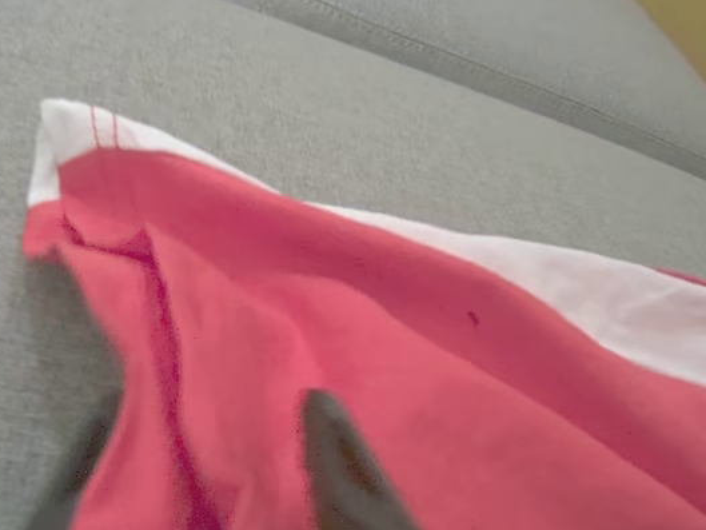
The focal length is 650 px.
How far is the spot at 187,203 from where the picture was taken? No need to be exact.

That's 16 centimeters.

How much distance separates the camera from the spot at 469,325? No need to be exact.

Maybe 17 centimeters.

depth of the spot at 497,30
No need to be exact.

About 58 centimeters from the camera.

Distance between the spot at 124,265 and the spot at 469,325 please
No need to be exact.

The distance is about 8 centimeters.

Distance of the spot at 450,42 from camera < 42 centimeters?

No.

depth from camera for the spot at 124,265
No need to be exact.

It's 14 centimeters away.

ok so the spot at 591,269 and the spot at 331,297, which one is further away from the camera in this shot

The farther one is the spot at 591,269.

